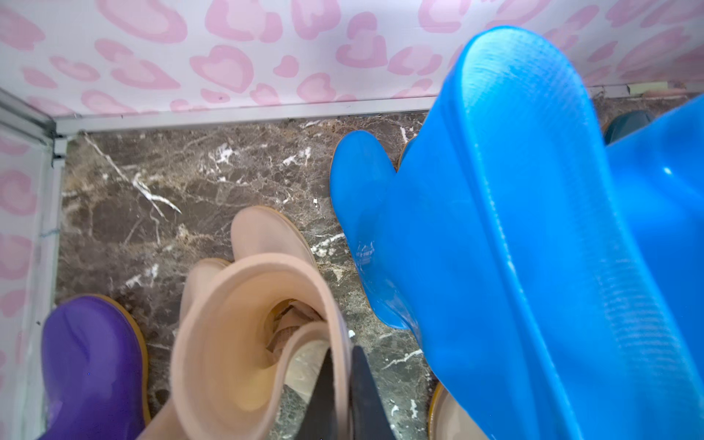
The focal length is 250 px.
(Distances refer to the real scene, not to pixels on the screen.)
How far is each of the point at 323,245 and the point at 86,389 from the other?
276 millimetres

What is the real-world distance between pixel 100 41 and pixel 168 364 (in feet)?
1.155

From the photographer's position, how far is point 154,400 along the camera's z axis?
0.982 ft

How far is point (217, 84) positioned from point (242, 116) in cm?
4.7

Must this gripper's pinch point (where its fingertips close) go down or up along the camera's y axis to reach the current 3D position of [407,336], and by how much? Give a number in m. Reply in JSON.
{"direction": "down", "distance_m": 0.095}

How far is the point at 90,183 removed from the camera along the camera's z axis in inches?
13.23

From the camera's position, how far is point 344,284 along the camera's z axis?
0.334 metres

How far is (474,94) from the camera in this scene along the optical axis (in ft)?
0.291

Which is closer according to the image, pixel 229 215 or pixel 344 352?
pixel 344 352

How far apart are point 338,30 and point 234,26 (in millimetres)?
112

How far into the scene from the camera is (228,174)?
350 mm

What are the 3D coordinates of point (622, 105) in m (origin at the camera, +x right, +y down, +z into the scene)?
(0.472, -0.180, 0.416)

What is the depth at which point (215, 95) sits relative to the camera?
1.173ft

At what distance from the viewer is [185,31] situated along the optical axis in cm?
26.2

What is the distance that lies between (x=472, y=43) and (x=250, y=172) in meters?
0.317

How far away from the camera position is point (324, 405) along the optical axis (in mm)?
66

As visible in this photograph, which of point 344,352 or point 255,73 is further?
point 255,73

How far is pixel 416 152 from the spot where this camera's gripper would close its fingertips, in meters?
0.086

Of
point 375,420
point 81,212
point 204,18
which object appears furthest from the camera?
point 81,212

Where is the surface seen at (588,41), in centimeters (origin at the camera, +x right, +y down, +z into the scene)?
(33.5, -22.9, 33.6)

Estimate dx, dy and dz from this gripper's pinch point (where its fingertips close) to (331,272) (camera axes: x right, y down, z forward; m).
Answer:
(-0.017, 0.017, 0.240)

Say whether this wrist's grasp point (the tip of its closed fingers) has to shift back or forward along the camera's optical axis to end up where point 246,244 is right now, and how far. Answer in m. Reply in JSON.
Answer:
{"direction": "forward", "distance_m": 0.192}

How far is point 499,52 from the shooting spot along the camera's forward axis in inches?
3.46

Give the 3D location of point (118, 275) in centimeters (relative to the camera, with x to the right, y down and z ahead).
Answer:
(-29.2, 6.8, 31.9)

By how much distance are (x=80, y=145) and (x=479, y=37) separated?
0.490 metres

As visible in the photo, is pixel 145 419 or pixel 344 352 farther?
pixel 145 419

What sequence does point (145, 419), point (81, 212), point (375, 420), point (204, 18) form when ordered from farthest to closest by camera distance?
1. point (81, 212)
2. point (145, 419)
3. point (204, 18)
4. point (375, 420)
